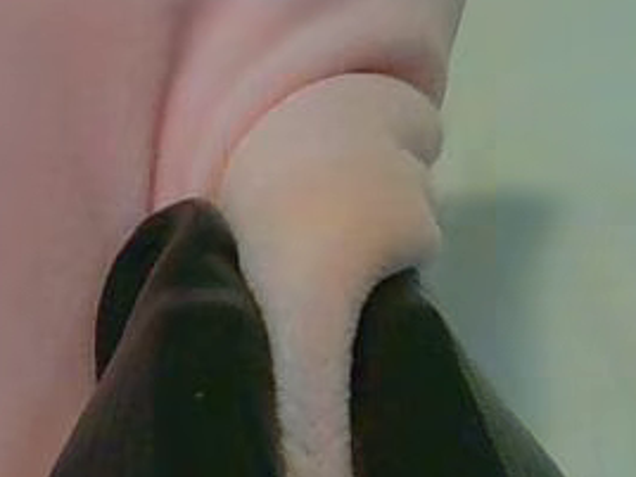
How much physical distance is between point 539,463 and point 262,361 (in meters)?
0.019

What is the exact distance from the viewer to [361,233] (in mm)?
80

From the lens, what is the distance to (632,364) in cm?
40.8

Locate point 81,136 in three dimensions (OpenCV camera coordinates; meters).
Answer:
(-0.027, -0.011, 0.106)

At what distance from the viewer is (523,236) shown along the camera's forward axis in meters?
0.480

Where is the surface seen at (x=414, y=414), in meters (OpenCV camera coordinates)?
(0.006, 0.012, 0.066)

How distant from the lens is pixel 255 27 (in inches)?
4.48

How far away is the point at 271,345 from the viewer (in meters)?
0.072

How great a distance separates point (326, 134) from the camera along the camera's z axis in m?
0.097

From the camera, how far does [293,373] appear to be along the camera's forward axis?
0.229ft

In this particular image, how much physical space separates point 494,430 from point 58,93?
0.211 feet

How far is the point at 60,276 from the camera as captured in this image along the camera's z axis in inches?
3.89

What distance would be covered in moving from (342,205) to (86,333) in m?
0.032

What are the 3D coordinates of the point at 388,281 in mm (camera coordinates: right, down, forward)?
(5, 3, 78)

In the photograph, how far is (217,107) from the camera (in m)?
0.107
